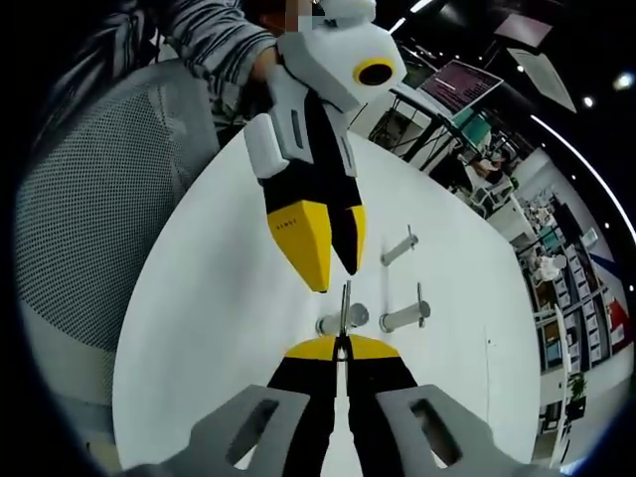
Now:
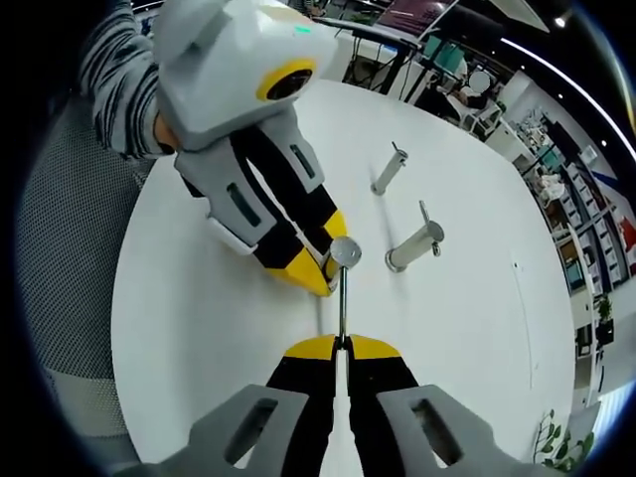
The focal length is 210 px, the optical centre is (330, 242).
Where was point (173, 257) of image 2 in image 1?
[206, 274]
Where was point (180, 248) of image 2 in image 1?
[214, 269]
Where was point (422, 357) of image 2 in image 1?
hidden
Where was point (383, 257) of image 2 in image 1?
[378, 319]
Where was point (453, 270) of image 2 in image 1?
[431, 339]
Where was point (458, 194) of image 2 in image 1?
[452, 273]
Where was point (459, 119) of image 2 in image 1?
[471, 191]
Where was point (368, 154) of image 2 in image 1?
[384, 225]
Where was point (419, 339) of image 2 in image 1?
hidden
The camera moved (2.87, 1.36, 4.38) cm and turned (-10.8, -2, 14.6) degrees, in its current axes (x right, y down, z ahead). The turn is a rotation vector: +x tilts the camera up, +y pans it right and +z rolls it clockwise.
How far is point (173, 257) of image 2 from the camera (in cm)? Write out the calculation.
Match in image 1: (206, 274)
Lens distortion: too large to triangulate
Estimated depth ≈ 14.6 cm
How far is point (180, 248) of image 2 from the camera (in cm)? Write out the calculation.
Match in image 1: (214, 269)
Lens distortion: too large to triangulate
Estimated depth ≈ 15.2 cm
